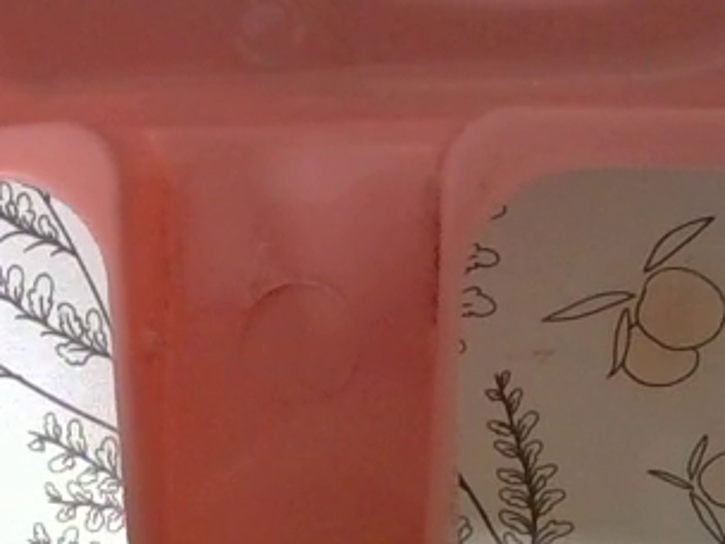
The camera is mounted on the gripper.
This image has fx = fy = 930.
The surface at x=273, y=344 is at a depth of 2.7 in.
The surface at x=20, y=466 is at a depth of 4.4 in.
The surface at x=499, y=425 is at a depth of 4.2 in.
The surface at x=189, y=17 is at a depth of 3.8 in.
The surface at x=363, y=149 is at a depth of 2.7 in.
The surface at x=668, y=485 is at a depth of 4.2 in.
